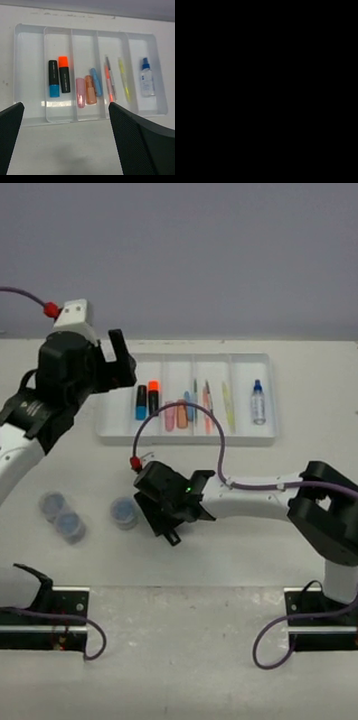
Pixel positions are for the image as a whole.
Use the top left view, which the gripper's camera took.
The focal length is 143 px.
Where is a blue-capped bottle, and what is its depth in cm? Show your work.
Position in the image: (146, 78)
Edges: (143, 58), (148, 96)
Apparent size = sqrt((148 - 143)^2 + (96 - 58)^2) = 38 px
Real size ≈ 12.9 cm
Depth = focal length * real size / apparent size = 143 * 12.9 / 38 = 48.5 cm
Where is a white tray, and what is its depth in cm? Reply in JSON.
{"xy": [29, 73], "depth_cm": 39.3}
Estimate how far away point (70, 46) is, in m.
0.429
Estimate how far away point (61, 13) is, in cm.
45.4
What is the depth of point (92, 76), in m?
0.425
